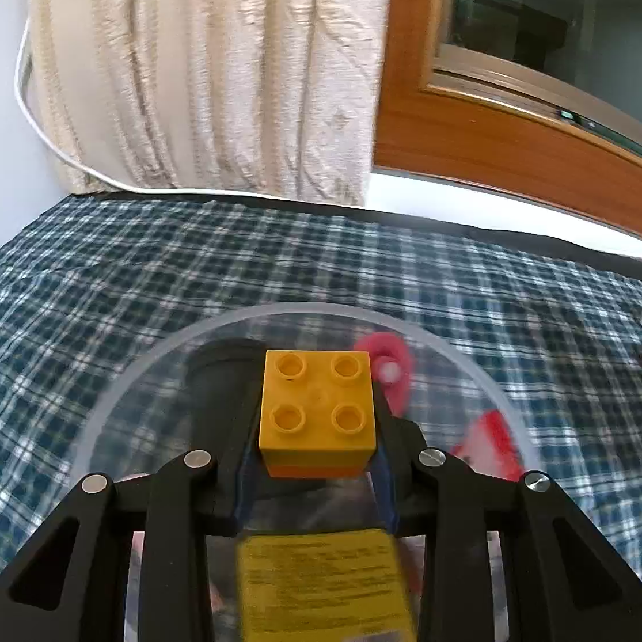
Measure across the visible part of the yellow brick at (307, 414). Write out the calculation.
True size ≈ 3.1 cm
Endpoints: (261, 413), (374, 416)
Size in pixels = sqrt((374 - 261)^2 + (416 - 413)^2) = 113 px
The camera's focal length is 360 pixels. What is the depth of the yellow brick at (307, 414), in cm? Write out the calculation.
Depth = focal length * true size / size in pixels = 360 * 3.1 / 113 = 9.9 cm
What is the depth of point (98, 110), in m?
0.32
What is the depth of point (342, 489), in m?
0.16
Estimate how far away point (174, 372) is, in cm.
20.0
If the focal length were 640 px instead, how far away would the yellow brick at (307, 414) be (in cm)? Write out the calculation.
Depth = focal length * true size / size in pixels = 640 * 3.1 / 113 = 17.6 cm
